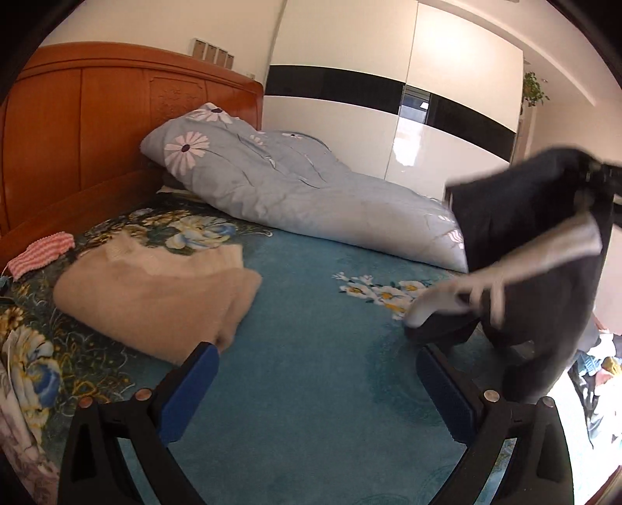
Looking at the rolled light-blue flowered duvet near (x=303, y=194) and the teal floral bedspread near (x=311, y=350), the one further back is the rolled light-blue flowered duvet.
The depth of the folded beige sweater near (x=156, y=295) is 26 cm.
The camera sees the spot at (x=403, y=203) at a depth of 94 cm.
